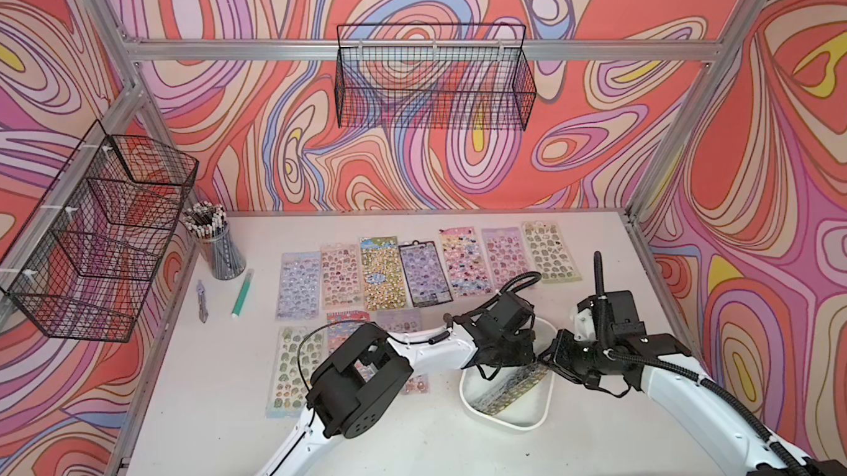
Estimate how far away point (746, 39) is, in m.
0.875
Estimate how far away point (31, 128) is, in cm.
69.9
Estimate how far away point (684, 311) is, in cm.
106.9
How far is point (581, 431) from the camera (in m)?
0.861
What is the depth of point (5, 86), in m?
0.650
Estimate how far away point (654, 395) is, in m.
0.580
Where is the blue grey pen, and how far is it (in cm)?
(200, 290), 105.4 cm
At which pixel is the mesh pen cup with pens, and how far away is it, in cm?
(206, 223), 96.5 cm
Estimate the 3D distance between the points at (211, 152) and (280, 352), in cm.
52.5
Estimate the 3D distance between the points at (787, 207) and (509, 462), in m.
0.652
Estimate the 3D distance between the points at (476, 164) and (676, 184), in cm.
47.9
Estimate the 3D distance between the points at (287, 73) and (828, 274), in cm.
103.2
